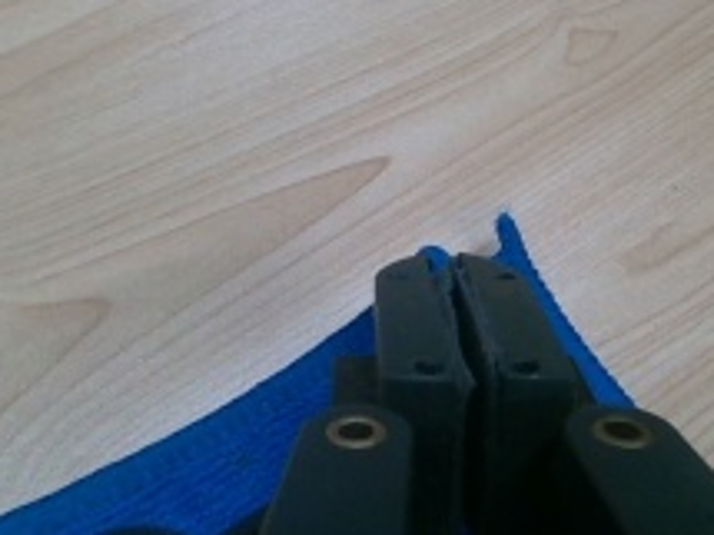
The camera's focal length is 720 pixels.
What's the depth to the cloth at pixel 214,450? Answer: 12.3 cm
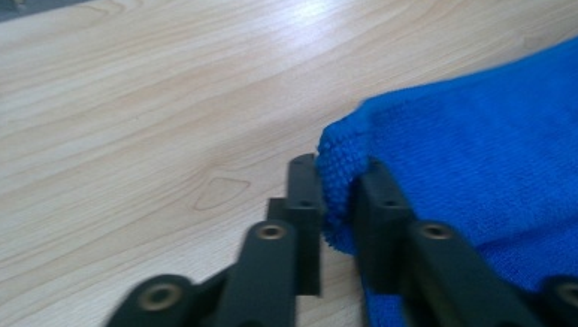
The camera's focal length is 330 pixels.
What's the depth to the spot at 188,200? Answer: 16.9 cm
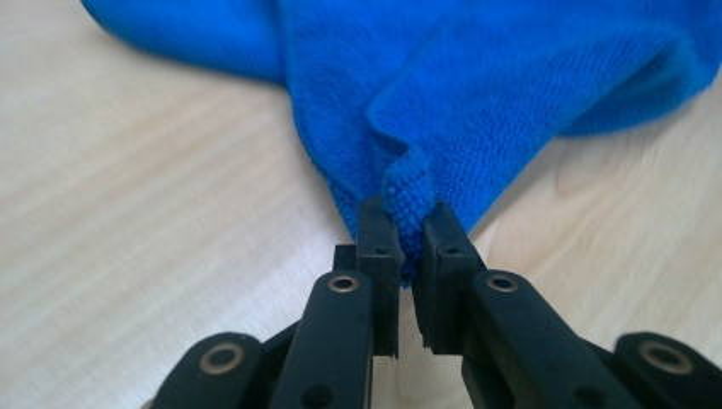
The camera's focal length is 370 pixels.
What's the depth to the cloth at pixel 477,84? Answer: 14.8 cm
